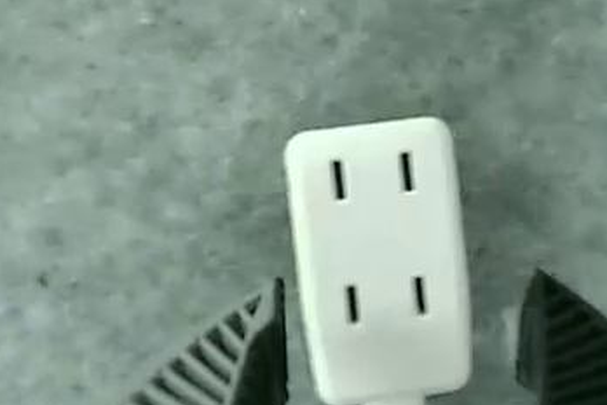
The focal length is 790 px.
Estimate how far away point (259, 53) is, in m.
0.156
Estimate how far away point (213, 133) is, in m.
0.155
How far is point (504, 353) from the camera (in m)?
0.158
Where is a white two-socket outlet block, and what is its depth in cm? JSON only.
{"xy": [375, 212], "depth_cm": 13.6}
